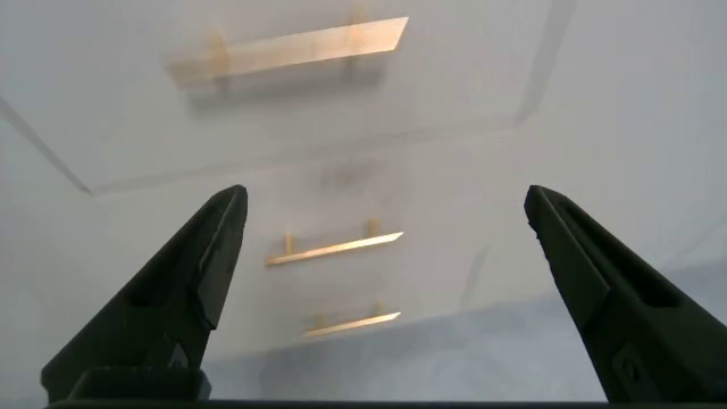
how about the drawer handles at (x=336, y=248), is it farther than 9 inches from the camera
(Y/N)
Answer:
Y
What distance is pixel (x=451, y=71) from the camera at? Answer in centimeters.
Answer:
approx. 28.2 centimeters
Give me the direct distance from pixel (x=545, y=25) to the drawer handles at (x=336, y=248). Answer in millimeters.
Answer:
approx. 282 millimeters
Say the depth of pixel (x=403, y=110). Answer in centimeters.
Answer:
approx. 30.0 centimeters
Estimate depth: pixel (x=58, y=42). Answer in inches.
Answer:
approx. 8.5 inches
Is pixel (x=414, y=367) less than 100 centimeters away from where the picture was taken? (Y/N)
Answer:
Y
